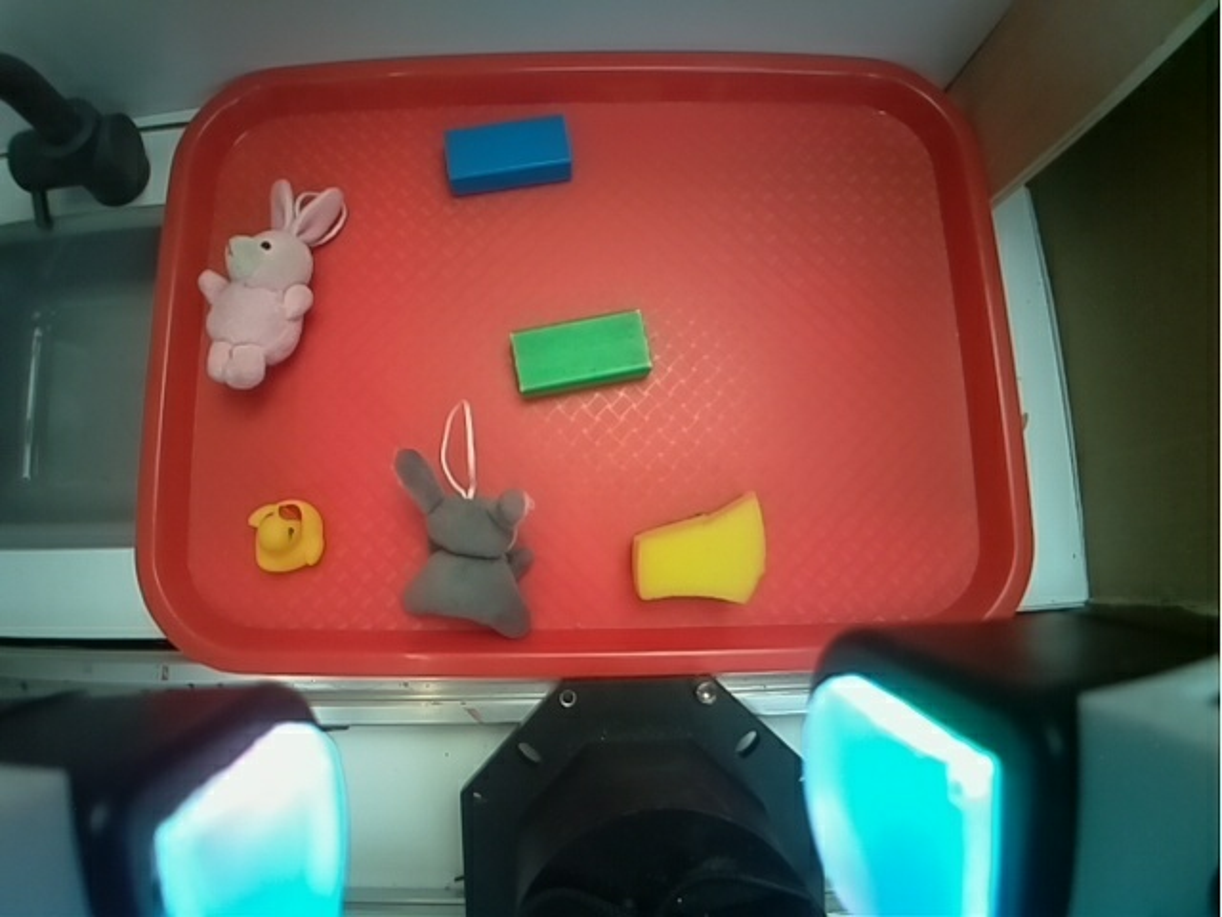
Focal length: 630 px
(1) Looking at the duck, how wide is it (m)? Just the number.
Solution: 0.030
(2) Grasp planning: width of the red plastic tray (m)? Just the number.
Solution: 0.402
